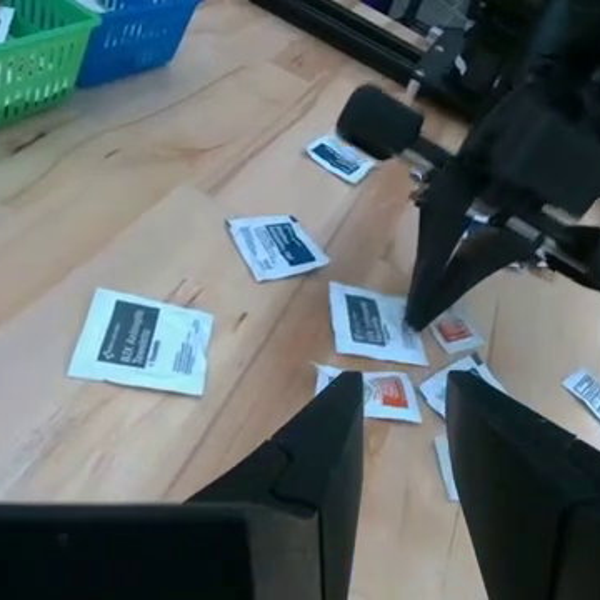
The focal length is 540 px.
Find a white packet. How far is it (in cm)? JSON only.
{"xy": [145, 335], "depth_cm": 25.4}
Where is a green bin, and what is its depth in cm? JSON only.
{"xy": [12, 77], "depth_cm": 28.3}
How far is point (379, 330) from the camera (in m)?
0.316
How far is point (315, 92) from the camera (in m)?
0.486
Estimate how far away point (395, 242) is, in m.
0.382
